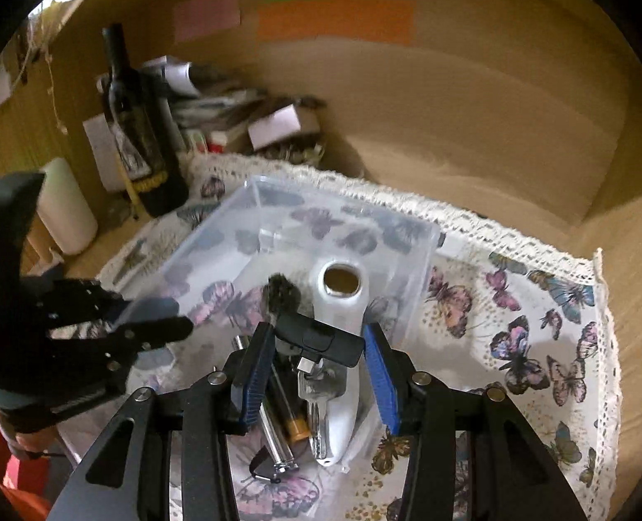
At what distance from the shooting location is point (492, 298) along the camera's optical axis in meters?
0.213

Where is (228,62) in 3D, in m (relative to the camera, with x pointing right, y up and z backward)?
(-0.140, 0.310, -0.289)

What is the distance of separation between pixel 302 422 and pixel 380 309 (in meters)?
0.114

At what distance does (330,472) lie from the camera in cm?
12.5

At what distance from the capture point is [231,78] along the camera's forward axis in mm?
306

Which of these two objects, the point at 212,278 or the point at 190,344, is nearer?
the point at 190,344

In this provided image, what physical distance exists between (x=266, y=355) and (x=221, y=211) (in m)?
0.131

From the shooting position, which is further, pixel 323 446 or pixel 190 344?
pixel 190 344

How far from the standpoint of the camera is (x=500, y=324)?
19.5cm

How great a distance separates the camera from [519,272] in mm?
233

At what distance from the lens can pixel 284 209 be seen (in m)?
0.238

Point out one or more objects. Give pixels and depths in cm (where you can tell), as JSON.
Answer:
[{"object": "white cylinder", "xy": [65, 205]}, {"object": "black USB stick", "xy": [324, 340], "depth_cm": 11.7}]

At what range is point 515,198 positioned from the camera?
27.9 cm

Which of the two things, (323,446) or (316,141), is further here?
(316,141)

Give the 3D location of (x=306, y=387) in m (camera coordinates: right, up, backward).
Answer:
(-0.009, -0.081, -0.149)

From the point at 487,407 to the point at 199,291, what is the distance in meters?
0.231

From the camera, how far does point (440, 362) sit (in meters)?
0.178

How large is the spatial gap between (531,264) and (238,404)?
328 mm
